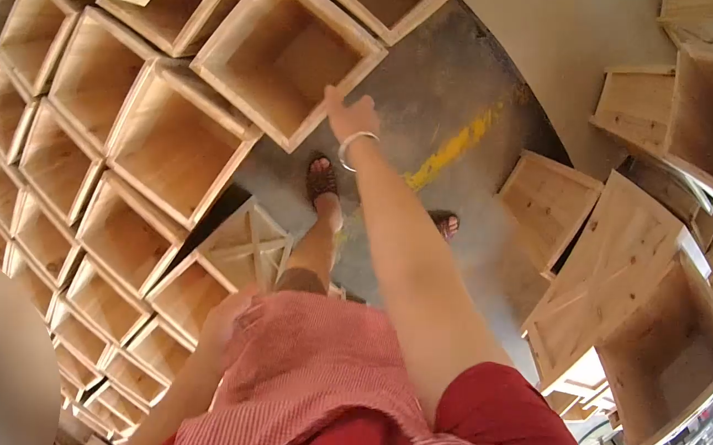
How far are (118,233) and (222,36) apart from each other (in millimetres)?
617

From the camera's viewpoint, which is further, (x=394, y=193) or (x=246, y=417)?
(x=394, y=193)

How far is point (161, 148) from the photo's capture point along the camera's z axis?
69.0cm

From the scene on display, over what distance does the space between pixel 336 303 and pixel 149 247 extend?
1.844 feet

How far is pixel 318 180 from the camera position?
3.448 ft

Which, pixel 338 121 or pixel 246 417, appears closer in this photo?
pixel 246 417

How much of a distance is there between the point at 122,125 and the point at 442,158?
0.887 meters

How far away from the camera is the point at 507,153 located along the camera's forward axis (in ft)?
3.398

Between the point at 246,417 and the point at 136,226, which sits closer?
the point at 246,417

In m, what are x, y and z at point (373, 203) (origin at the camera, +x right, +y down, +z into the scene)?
(0.020, -0.022, 0.394)

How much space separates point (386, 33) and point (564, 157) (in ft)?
2.290

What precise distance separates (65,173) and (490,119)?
4.128 ft

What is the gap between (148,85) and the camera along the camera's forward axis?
20.46 inches

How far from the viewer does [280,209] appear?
1.089 meters

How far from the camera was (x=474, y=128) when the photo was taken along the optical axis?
3.308 ft

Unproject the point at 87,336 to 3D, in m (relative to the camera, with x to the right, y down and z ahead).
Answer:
(-0.922, 0.413, 0.867)

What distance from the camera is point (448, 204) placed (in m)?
1.081

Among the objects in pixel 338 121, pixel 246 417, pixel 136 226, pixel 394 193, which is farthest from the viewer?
pixel 136 226

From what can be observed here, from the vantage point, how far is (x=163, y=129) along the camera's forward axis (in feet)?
2.280

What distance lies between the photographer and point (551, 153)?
0.930 metres

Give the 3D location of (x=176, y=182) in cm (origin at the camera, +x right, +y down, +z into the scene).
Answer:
(-40.7, -9.4, 69.5)

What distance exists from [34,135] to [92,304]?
57.6cm

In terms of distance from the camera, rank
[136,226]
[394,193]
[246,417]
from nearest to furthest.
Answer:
[246,417], [394,193], [136,226]
